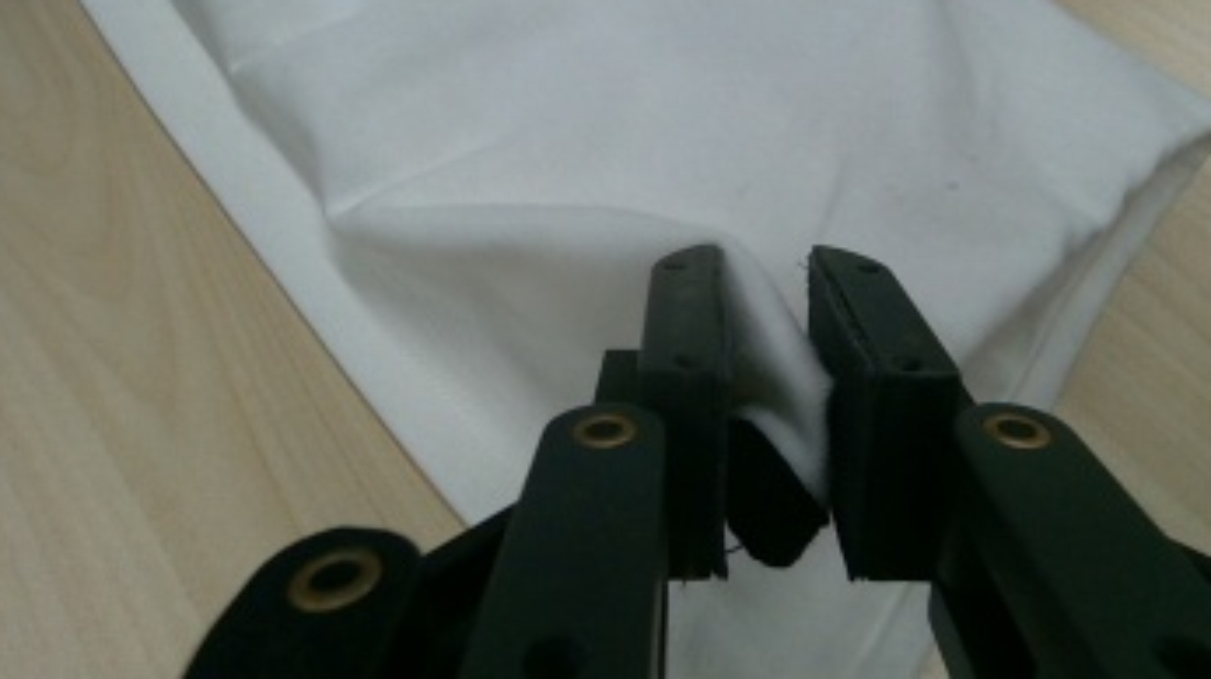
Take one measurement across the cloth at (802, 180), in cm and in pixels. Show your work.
Physical span ~ 22.8 cm
Edge pixels: (208, 180), (1184, 180)
Span in pixels = 1184 - 208 = 976 px
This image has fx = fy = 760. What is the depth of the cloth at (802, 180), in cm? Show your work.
Distance = focal length * physical span / span in pixels = 760 * 22.8 / 976 = 17.8 cm
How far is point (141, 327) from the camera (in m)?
0.161
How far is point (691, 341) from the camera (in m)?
0.081
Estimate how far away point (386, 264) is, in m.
0.159
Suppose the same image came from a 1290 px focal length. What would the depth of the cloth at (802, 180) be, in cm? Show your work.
Distance = focal length * physical span / span in pixels = 1290 * 22.8 / 976 = 30.1 cm
